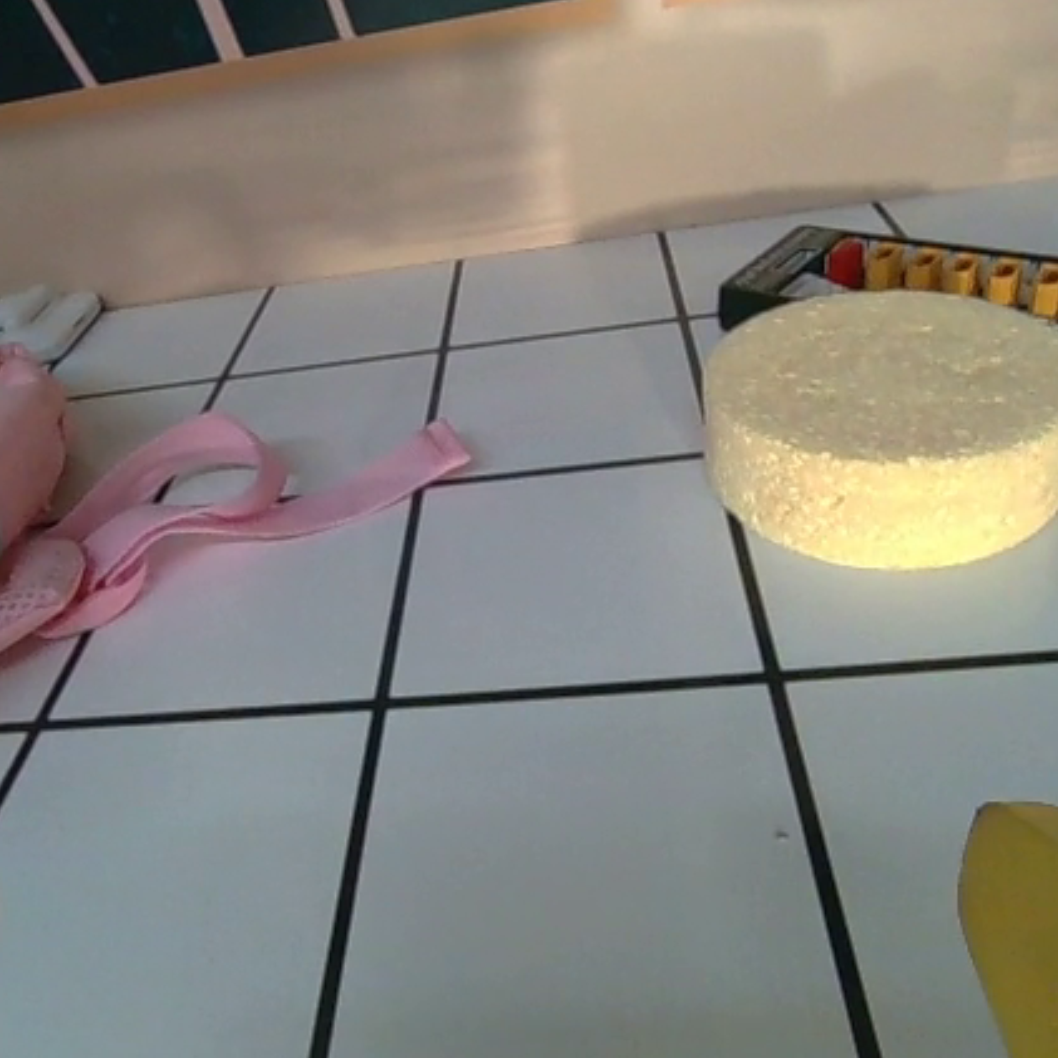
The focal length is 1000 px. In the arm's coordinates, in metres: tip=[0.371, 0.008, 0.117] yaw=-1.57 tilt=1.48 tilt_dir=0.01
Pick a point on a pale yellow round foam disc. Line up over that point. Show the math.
Pale yellow round foam disc: at (893, 423)
Going straight down, the gripper lands: below the image
Error right in the image ≈ 0.107 m
Error up in the image ≈ 0.173 m
Image right, in the arm's axes = (cos(yaw), sin(yaw)) = (cos(-1.57), sin(-1.57)) = (0.001, -1.000)
Image up, in the arm's axes = (-sin(yaw), cos(yaw)) = (1.000, 0.001)
Move = error right × image right + error up × image up = 0.107 × (0.001, -1.000) + 0.173 × (1.000, 0.001) = (0.173, -0.107) m
Goal = tip + move = (0.371, 0.008) + (0.173, -0.107) = (0.544, -0.099) m
Distance to move = √(0.173² + (-0.107)²) = 0.203 m
Lined up before moving (within 0.02 m)? 0.203 ≥ 0.02, so no
